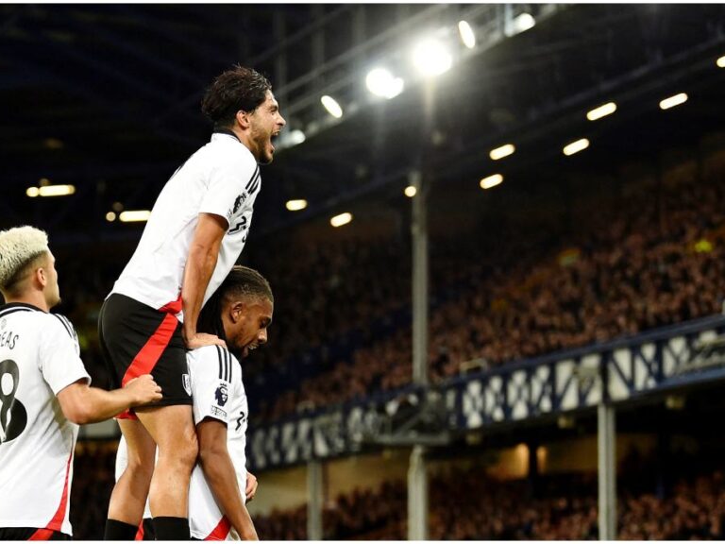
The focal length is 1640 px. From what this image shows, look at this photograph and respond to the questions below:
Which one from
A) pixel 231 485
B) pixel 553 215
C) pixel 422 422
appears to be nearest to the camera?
pixel 231 485

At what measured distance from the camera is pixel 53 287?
20.3 ft

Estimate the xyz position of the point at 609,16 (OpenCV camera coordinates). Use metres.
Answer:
(4.01, -4.15, 26.66)

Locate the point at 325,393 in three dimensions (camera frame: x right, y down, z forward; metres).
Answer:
(-0.85, 2.78, 37.53)

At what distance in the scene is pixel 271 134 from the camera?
6.55 m

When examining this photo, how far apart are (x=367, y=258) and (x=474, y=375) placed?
36.0 feet

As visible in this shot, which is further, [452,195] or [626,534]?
[452,195]

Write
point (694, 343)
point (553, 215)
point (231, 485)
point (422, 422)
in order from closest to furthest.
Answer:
point (231, 485)
point (694, 343)
point (422, 422)
point (553, 215)

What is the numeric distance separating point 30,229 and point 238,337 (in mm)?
902

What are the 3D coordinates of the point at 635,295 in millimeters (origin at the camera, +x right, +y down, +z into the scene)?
(5101, 432, 30602)

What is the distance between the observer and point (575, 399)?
2942cm

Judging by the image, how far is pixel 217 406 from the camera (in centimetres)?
618

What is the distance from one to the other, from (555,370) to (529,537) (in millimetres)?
3644

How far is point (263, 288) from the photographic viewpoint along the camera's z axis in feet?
21.1

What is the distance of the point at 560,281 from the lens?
34.3m

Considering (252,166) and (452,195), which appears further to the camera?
(452,195)

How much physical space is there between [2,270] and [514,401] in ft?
83.1

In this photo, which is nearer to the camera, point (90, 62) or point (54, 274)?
point (54, 274)

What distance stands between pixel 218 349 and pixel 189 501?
0.58m

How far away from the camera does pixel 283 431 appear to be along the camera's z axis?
37336mm

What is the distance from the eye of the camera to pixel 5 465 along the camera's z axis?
6150 mm

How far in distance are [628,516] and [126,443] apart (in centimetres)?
2347

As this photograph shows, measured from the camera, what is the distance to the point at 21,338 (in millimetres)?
6029
